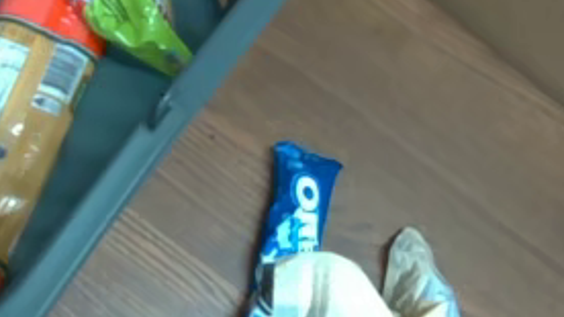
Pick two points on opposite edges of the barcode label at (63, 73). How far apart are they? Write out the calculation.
True size: about 4.3 cm
Edges: (52, 97), (76, 49)
Apparent size = sqrt((76 - 52)^2 + (97 - 49)^2) = 54 px
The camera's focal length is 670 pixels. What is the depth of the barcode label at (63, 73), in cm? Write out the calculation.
Depth = focal length * true size / apparent size = 670 * 4.3 / 54 = 53.4 cm
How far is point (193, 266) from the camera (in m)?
0.55
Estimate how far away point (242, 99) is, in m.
0.61
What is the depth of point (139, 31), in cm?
50.0
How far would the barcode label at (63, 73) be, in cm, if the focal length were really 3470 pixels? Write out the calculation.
Depth = focal length * true size / apparent size = 3470 * 4.3 / 54 = 276.3 cm
